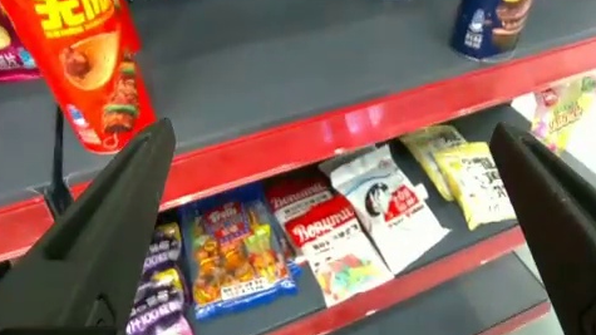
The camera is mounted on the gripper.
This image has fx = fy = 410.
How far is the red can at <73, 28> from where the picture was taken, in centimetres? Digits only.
26.1
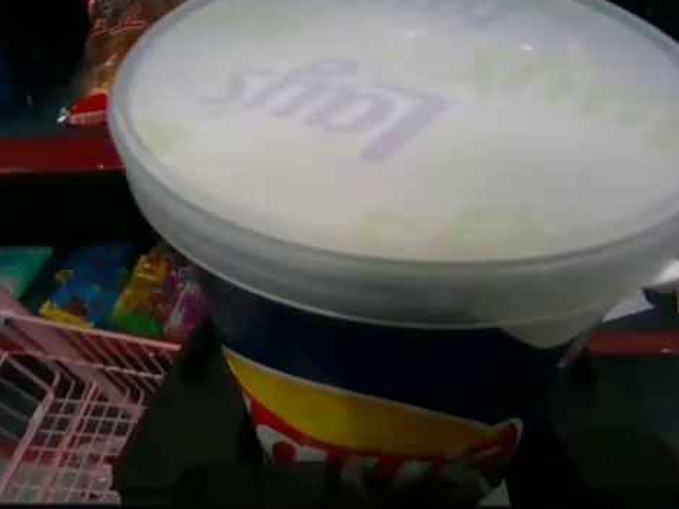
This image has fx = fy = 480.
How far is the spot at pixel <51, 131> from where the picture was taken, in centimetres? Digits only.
58.4
